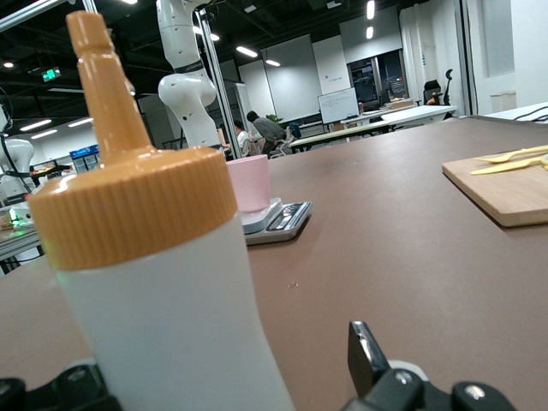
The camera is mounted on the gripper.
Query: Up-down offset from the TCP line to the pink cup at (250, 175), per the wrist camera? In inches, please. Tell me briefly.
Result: Looks like 2.6 in up.
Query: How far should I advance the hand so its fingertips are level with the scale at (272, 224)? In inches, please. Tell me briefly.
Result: About 13.4 in along the axis.
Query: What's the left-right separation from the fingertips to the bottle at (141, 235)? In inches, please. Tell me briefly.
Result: 0.8 in to the left or so.
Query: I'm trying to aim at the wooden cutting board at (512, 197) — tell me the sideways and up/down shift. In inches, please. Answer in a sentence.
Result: The offset is 11.7 in to the right and 1.7 in up.
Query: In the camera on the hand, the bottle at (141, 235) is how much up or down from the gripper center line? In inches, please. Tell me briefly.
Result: Roughly 2.5 in up.
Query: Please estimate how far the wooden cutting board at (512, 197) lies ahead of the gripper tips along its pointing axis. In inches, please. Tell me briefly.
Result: Around 9.2 in to go.
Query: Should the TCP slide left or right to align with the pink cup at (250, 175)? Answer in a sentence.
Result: That's left.
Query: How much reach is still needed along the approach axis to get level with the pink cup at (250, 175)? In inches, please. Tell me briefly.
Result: About 14.6 in.
